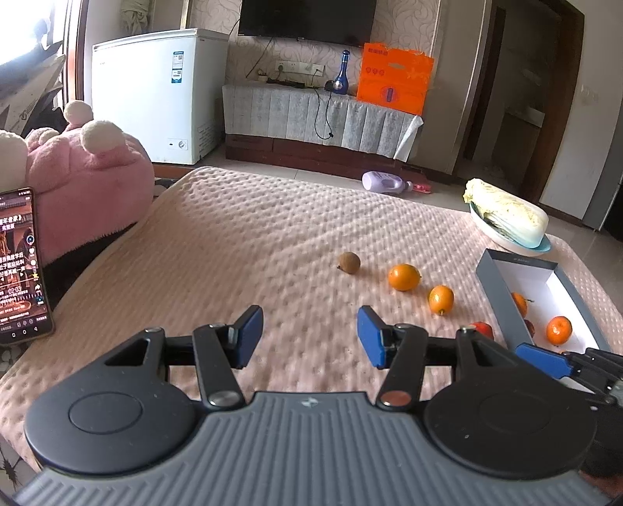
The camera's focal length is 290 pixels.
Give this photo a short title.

Robot grippers over a quilted cover

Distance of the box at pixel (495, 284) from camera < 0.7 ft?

no

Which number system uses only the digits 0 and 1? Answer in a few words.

The binary system

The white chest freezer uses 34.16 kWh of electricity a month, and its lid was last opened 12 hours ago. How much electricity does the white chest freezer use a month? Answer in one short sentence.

The white chest freezer uses 34.16 kWh a month.

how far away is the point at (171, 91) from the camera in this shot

4.5 ft

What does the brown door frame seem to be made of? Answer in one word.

Wood

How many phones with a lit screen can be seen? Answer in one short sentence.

There is one phone with a lit screen.

